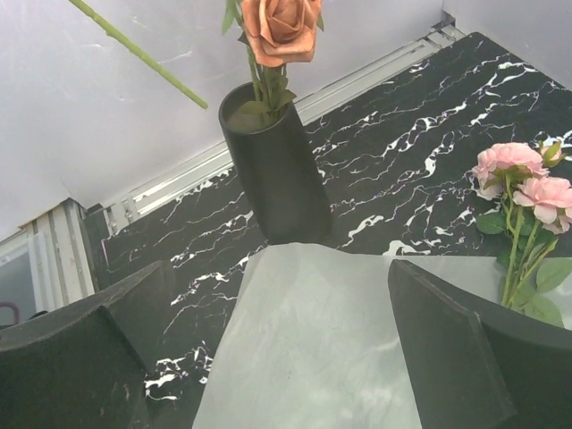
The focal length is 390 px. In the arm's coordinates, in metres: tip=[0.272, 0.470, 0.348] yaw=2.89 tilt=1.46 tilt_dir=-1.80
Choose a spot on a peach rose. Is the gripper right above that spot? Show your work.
Peach rose: at (278, 20)
Where the gripper would land: (346, 398)
Error right in the image ≈ 0.001 m
Error up in the image ≈ 0.166 m
Image right, in the arm's axes = (cos(yaw), sin(yaw)) = (cos(2.89), sin(2.89)) = (-0.969, 0.249)
Image up, in the arm's axes = (-sin(yaw), cos(yaw)) = (-0.249, -0.969)
Move = error right * image right + error up * image up = 0.001 * (-0.969, 0.249) + 0.166 * (-0.249, -0.969) = (-0.042, -0.161) m
Goal = tip + move = (0.272, 0.470) + (-0.042, -0.161) = (0.230, 0.309) m
Distance to move = sqrt((-0.042)^2 + (-0.161)^2) = 0.166 m
Lined up (within 0.02 m)? 0.166 >= 0.02, so no
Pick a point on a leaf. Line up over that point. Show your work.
Leaf: at (554, 270)
Where the gripper would land: (346, 398)
Error right in the image ≈ 0.238 m
Error up in the image ≈ 0.113 m
Image right, in the arm's axes = (cos(yaw), sin(yaw)) = (cos(2.89), sin(2.89)) = (-0.969, 0.249)
Image up, in the arm's axes = (-sin(yaw), cos(yaw)) = (-0.249, -0.969)
Move = error right * image right + error up * image up = 0.238 * (-0.969, 0.249) + 0.113 * (-0.249, -0.969) = (-0.259, -0.050) m
Goal = tip + move = (0.272, 0.470) + (-0.259, -0.050) = (0.013, 0.420) m
Distance to move = sqrt((-0.259)^2 + (-0.050)^2) = 0.264 m
Already lined up (within 0.02 m)? 0.264 >= 0.02, so no
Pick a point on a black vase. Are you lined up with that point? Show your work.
Black vase: at (273, 156)
Where the gripper would land: (346, 398)
Error right in the image ≈ -0.037 m
Error up in the image ≈ 0.189 m
Image right, in the arm's axes = (cos(yaw), sin(yaw)) = (cos(2.89), sin(2.89)) = (-0.969, 0.249)
Image up, in the arm's axes = (-sin(yaw), cos(yaw)) = (-0.249, -0.969)
Move = error right * image right + error up * image up = -0.037 * (-0.969, 0.249) + 0.189 * (-0.249, -0.969) = (-0.011, -0.192) m
Goal = tip + move = (0.272, 0.470) + (-0.011, -0.192) = (0.261, 0.278) m
Distance to move = sqrt((-0.011)^2 + (-0.192)^2) = 0.192 m
Lined up (within 0.02 m)? 0.192 >= 0.02, so no
